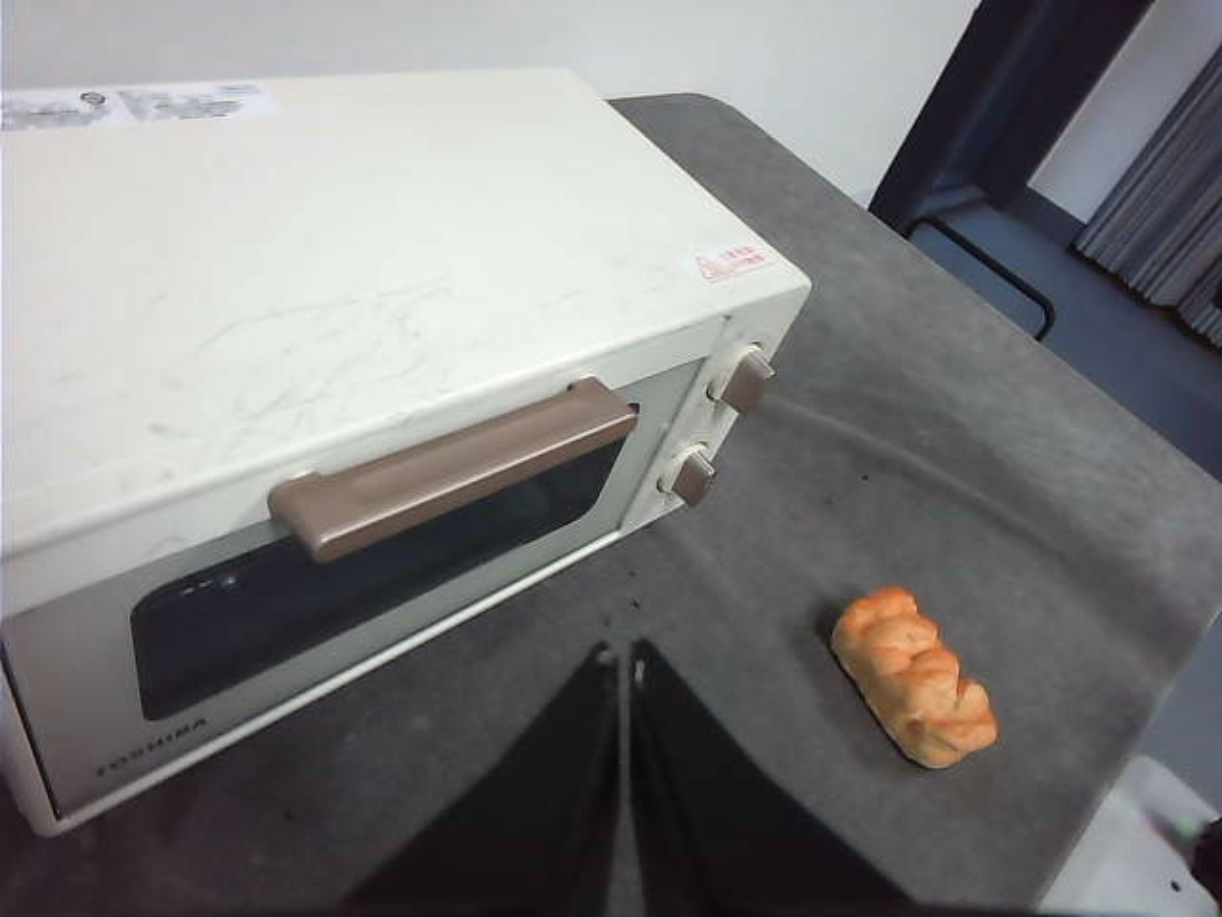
> Would you mind estimating how wide the bread is? Use inches. No need to be exact. Answer in a sentence.
The bread is roughly 2in across.
> Estimate the camera's range to the bread. Use inches. No need to be exact. Answer in a sentence.
In this image, the depth of the bread is roughly 20in.
